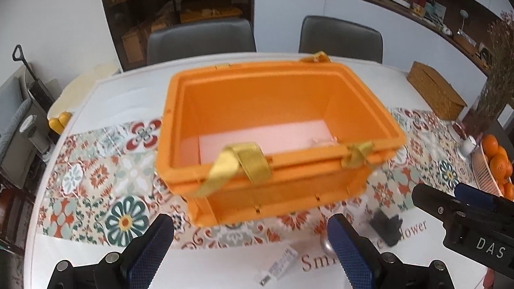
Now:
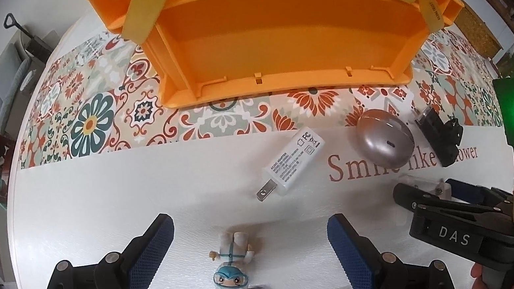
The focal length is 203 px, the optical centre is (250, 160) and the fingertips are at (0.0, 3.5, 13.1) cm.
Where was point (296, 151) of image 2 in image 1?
[281, 260]
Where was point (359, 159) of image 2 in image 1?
[322, 255]
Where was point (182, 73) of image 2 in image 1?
[210, 207]
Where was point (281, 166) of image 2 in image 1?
[274, 269]
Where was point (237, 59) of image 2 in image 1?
[245, 201]
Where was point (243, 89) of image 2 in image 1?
[247, 217]
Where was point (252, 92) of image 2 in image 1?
[253, 217]
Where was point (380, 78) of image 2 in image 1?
[340, 196]
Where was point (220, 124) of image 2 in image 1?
[233, 238]
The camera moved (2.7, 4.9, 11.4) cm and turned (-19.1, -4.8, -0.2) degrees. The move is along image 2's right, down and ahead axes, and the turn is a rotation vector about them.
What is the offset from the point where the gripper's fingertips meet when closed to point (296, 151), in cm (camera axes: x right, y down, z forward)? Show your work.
In image 1: (281, 260)
Lens distortion: too large to triangulate
Depth ≈ 13.8 cm
Right of the camera = (x - centre x) · depth / focal length = (296 - 250) · 13.8 / 203 = 3.1 cm
Down from the camera = (y - centre y) · depth / focal length = (151 - 160) · 13.8 / 203 = -0.6 cm
Offset = (right, down, depth) - fingertips = (3.1, -0.6, 13.8) - (0.0, 3.5, 13.1) = (3.1, -4.1, 0.7) cm
Between the fingers? no
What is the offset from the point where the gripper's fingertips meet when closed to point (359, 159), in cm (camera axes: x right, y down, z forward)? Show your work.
In image 1: (322, 255)
Lens distortion: large, but it mostly cancels out here
Without the rotation = (322, 255) rotated by (19.1, 4.8, 0.2) degrees = (334, 183)
Shift in x = 334 - 359 = -25 px
Pixels from centre = 334 - 250 = 84 px
Depth = (focal length · move right - pixels from centre · move ahead) / shift = (203 · 2.7 - 84 · 11.4) / (-25) = (548.1 - 957.6) / (-25) = -409.5 / (-25) = 16.4 cm
Right of the camera ≈ 9.8 cm
Down from the camera ≈ -0.1 cm
Offset = (right, down, depth) - fingertips = (9.8, -0.1, 16.4) - (0.0, 3.5, 13.1) = (9.8, -3.6, 3.3) cm
Between the fingers? no
